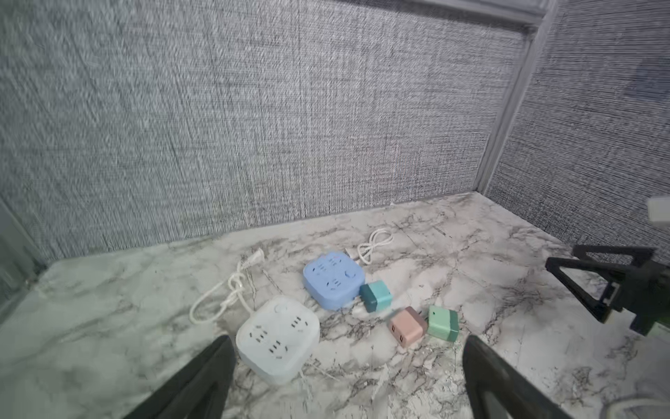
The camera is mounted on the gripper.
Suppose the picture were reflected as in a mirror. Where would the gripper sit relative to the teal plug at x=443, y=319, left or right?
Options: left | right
right
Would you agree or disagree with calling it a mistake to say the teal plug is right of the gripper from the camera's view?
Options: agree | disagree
disagree
